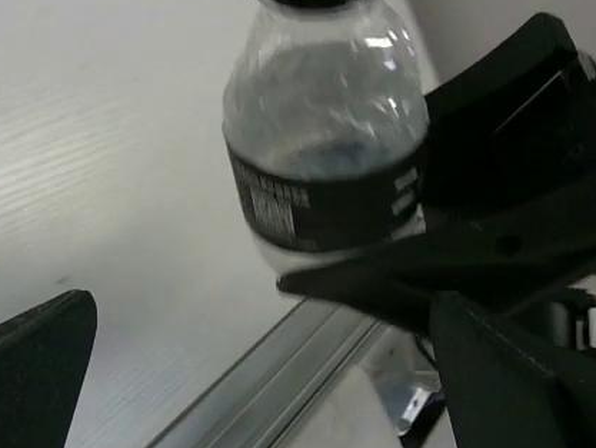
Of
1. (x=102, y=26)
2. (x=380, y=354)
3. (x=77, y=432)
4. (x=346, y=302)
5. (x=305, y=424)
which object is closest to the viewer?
(x=346, y=302)

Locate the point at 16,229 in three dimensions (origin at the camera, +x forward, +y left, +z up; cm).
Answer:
(30.9, 15.9, -0.3)

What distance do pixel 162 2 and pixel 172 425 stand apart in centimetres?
30.1

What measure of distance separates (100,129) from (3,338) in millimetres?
275

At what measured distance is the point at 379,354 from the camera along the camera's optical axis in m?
0.526

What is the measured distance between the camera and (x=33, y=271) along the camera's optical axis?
0.312m

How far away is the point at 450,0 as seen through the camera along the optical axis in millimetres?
729

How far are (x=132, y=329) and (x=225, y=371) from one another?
0.263 feet

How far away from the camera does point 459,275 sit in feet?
0.654

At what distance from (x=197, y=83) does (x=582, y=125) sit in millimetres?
292

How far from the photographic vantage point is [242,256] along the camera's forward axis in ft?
1.394

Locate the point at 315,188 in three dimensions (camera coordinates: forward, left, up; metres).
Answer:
(0.173, -0.005, 0.011)

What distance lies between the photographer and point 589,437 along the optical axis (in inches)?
2.85

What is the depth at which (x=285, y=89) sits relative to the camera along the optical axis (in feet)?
0.527

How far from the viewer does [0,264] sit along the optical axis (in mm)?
300

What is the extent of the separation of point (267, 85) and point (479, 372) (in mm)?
97

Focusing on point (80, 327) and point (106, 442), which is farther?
point (106, 442)

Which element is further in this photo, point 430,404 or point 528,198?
point 430,404

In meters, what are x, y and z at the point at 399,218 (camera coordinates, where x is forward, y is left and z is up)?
(0.195, -0.035, 0.002)

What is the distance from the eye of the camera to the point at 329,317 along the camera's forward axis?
48.6 cm

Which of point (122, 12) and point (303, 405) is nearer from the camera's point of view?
point (122, 12)

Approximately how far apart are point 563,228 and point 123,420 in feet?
0.897

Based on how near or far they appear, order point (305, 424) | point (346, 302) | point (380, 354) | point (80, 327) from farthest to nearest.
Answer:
point (380, 354) → point (305, 424) → point (346, 302) → point (80, 327)
